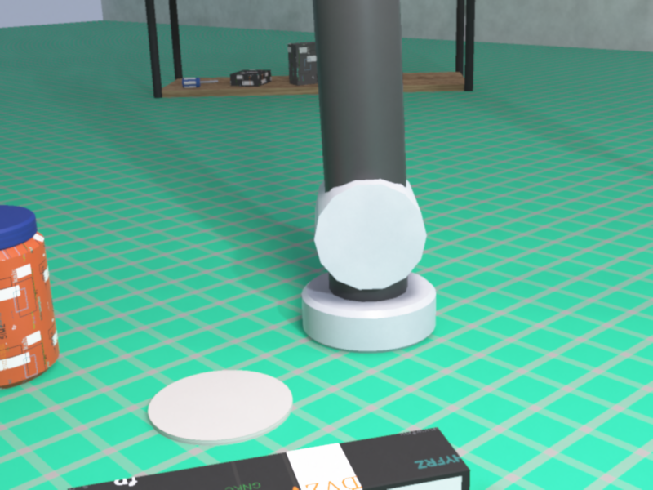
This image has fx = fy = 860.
> How far into the scene is the spot at pixel <576, 359>, counting from the camera, in m?
0.644 m
> Can you tell if the coaster at pixel <220, 407> is closer to the camera than the spot at pixel <351, 293>? Reply YES or NO.
YES
> what depth is the spot at pixel <410, 67> at
In m, please.
2.414 m
> the depth at the spot at pixel <363, 95>, in m?
0.622 m
